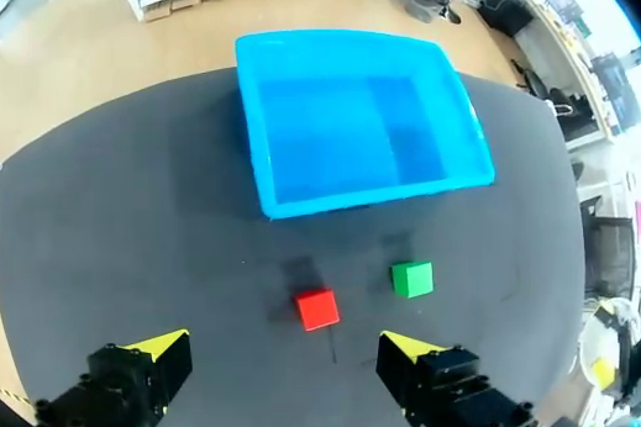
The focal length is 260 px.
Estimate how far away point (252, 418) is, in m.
0.229
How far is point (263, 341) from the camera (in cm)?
23.5
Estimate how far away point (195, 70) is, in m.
0.988
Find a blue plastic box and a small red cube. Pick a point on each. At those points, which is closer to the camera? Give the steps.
Blue plastic box: at (361, 117), depth ≈ 24.7 cm
Small red cube: at (316, 305), depth ≈ 21.3 cm
Compare the depths: 21.3 < 24.7
Answer: small red cube
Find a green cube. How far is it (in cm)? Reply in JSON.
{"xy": [413, 278], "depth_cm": 21.7}
